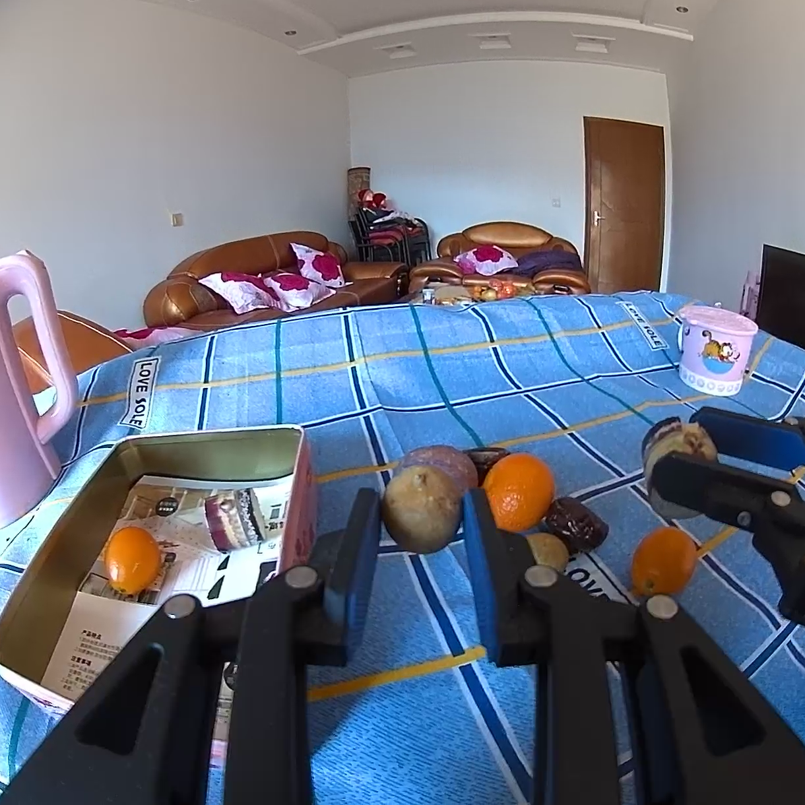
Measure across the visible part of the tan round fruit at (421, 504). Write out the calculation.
Real span ≈ 2.6 cm
Edges: (421, 466), (421, 553)
Apparent span = 553 − 466 = 87 px
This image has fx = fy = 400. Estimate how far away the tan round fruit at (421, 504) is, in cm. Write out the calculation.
Depth = focal length × real span ÷ apparent span = 400 × 2.6 ÷ 87 = 12.0 cm
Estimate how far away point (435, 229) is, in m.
4.057
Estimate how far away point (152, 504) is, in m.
0.234
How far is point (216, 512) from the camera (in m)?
0.192
